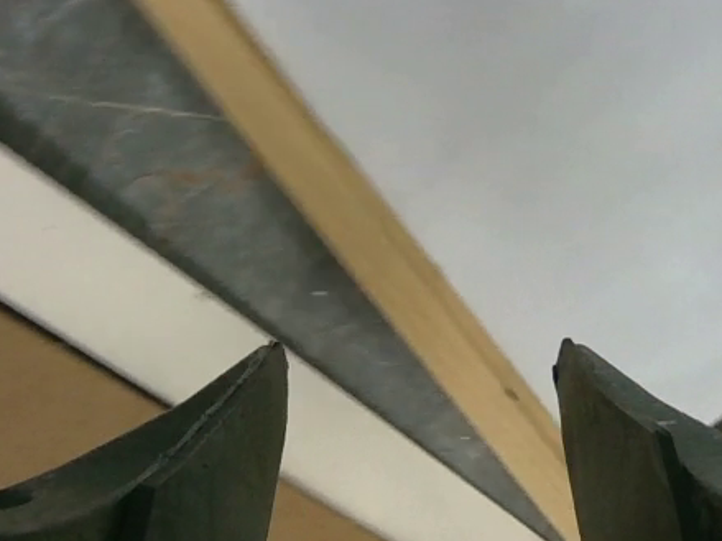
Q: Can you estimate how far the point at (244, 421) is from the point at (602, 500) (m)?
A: 0.058 m
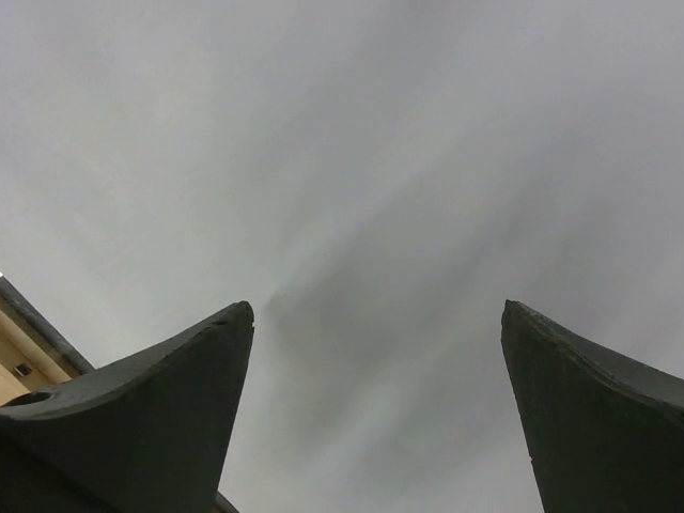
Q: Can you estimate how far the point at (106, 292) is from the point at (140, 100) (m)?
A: 0.069 m
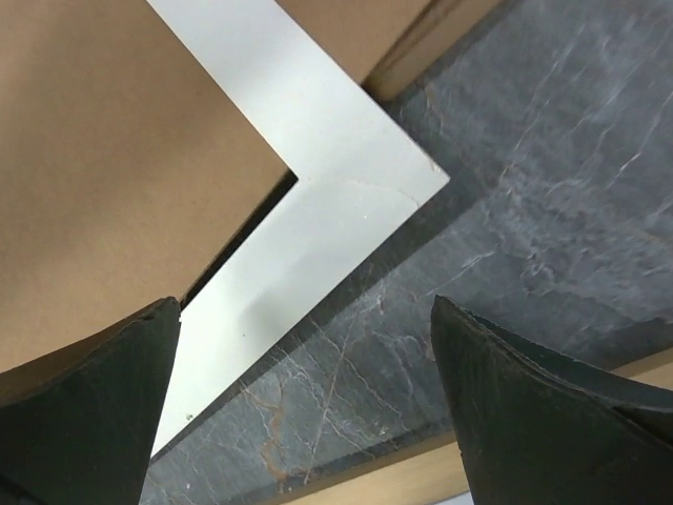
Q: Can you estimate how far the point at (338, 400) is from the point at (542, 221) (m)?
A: 0.101 m
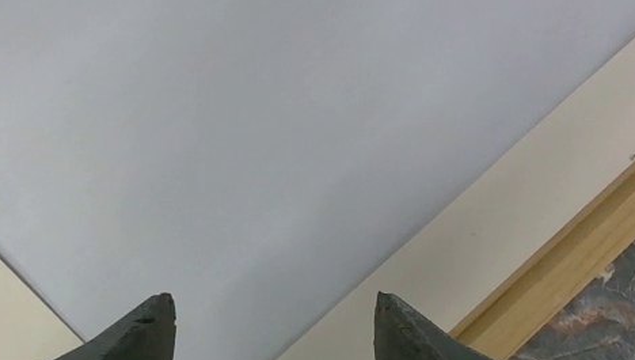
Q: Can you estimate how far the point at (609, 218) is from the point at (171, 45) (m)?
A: 0.172 m
